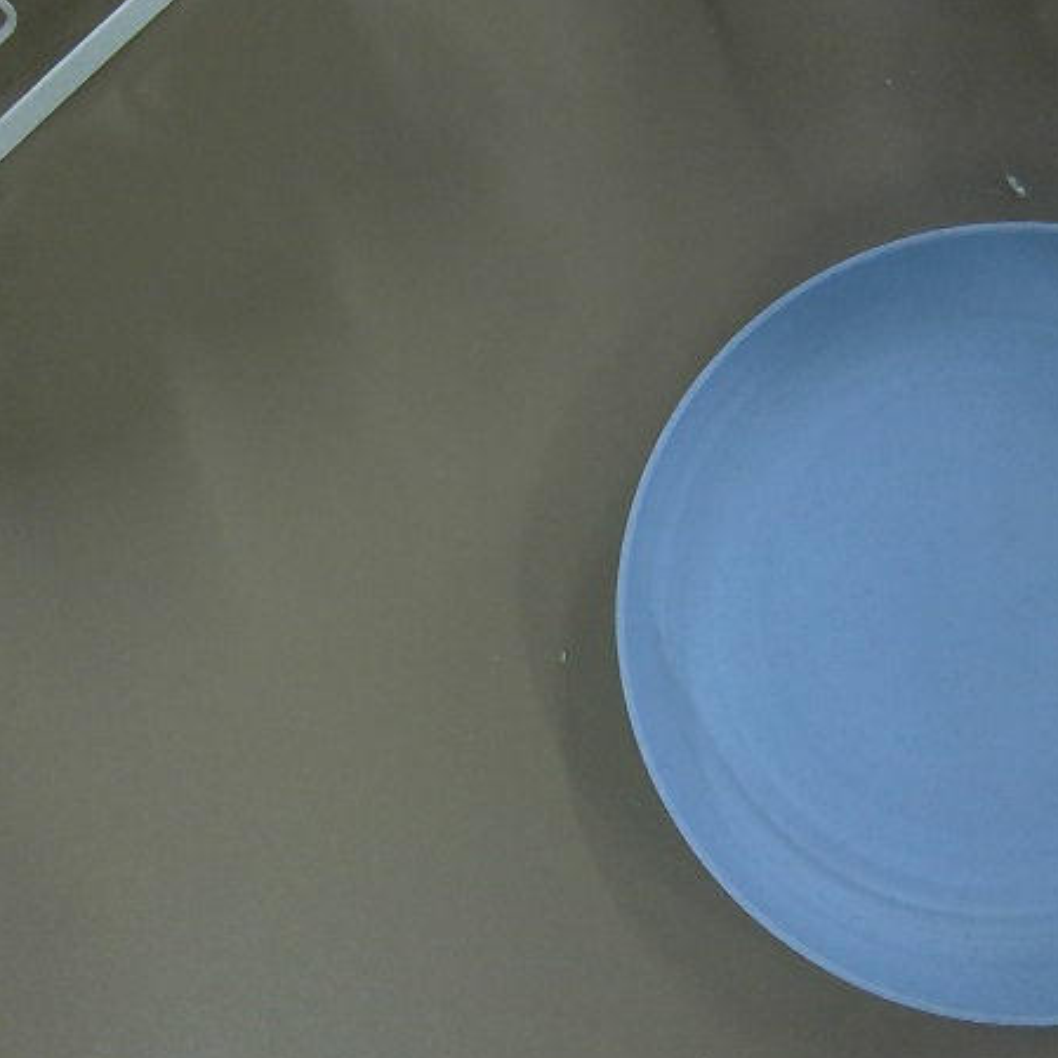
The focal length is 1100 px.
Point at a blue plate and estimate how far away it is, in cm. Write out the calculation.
Position in the image: (955, 623)
Edges: (937, 232), (937, 1012)
Size in pixels = 1012 − 232 = 780 px
Physical size ≈ 23.1 cm
Depth = focal length × physical size ÷ size in pixels = 1100 × 23.1 ÷ 780 = 32.6 cm
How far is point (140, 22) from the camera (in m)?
0.368
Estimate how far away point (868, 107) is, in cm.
34.8
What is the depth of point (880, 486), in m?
0.339
